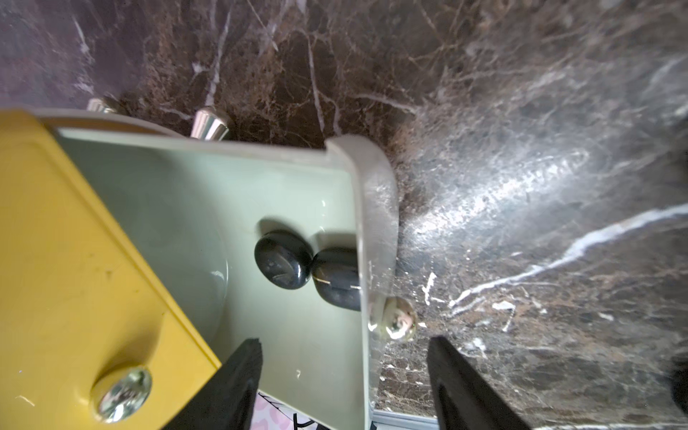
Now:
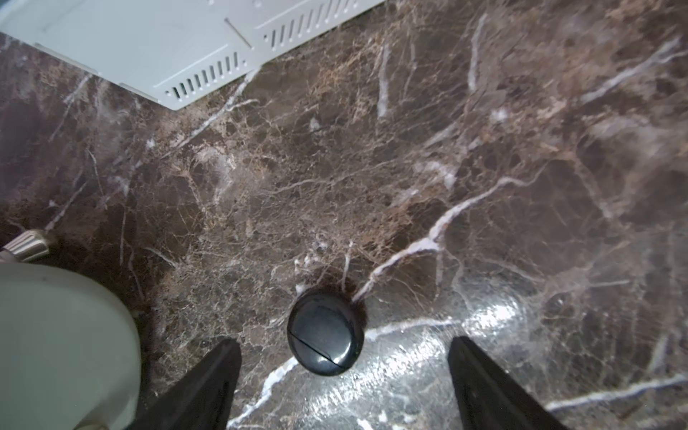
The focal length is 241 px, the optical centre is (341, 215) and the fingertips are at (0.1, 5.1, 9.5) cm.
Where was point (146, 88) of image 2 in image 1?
out of view
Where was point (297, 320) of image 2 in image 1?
out of view
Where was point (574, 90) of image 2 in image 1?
out of view
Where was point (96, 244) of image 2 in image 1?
[279, 110]
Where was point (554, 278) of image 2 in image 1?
out of view
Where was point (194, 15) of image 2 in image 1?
out of view
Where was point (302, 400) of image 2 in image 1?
[649, 259]
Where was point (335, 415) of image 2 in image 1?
out of view
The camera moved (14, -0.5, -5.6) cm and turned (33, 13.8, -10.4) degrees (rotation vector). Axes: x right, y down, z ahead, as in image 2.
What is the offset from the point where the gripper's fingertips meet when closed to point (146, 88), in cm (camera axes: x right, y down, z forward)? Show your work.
Match in image 1: out of view, so can't triangulate
Estimated depth ≈ 15.8 cm
Right of the camera ≈ -12.8 cm
Down from the camera ≈ -7.8 cm
Offset = (right, down, depth) − fingertips = (-12.8, -7.8, 15.8) − (0.1, 5.1, 9.5) = (-12.9, -12.9, 6.3) cm
Between the fingers? no
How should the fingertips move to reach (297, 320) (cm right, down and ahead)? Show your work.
Match in image 1: out of view, so can't triangulate
Estimated depth ≈ 14.8 cm
Right of the camera ≈ -2.7 cm
Down from the camera ≈ 6.0 cm
Offset = (right, down, depth) − fingertips = (-2.7, 6.0, 14.8) − (0.1, 5.1, 9.5) = (-2.8, 0.9, 5.3) cm
Between the fingers? no
